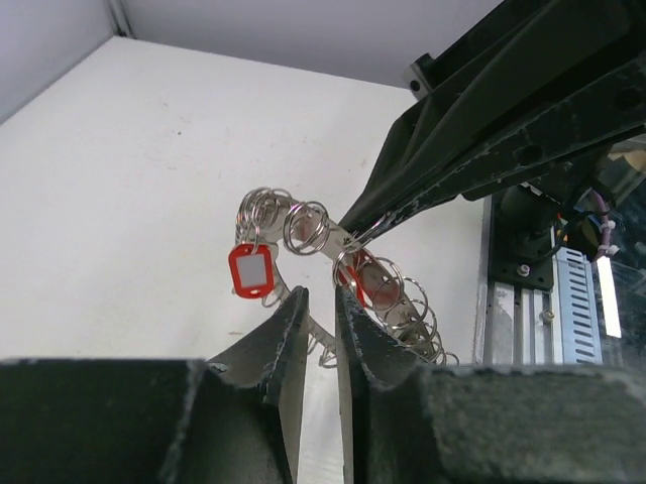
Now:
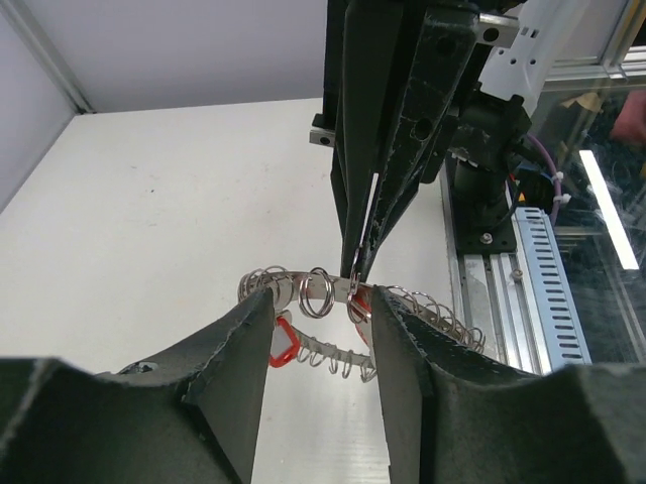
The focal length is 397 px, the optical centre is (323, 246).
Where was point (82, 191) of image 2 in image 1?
[104, 114]
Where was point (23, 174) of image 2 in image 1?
[45, 82]
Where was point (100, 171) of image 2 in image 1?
[128, 99]
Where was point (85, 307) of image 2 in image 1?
[80, 235]
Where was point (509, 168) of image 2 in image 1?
[570, 203]
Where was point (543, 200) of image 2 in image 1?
[588, 245]
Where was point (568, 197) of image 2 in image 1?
[616, 249]
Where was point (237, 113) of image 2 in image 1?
[286, 77]
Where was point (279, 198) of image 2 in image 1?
[312, 173]
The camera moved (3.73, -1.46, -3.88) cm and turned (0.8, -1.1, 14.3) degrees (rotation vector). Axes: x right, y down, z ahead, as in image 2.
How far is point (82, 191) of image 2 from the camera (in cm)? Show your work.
In image 1: (104, 114)
Lens distortion: small
With the camera's turn undone = (104, 114) rotated by (-0.8, 1.1, -14.3) degrees = (90, 178)
Parallax in y = 178 - 191 = -13 px
Pixels from centre = 178 - 246 = -68 px
Depth = (focal length * move down - pixels from centre * move ahead) / parallax = (397 * (-1.46) - (-68) * (-3.88)) / (-13) = (-579.62 - 263.84) / (-13) = -843.46 / (-13) = 64.9 cm
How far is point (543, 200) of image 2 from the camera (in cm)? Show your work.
In image 1: (588, 245)
Lens distortion: small
With the camera's turn undone = (588, 245) rotated by (-0.8, 1.1, -14.3) degrees = (591, 183)
Parallax in x = 591 - 543 = 48 px
Pixels from centre = 591 - 323 = 268 px
Depth = (focal length * move right - pixels from centre * move ahead) / parallax = (397 * 3.73 - 268 * (-3.88)) / 48 = (1480.81 - (-1039.84)) / 48 = 2520.65 / 48 = 52.5 cm
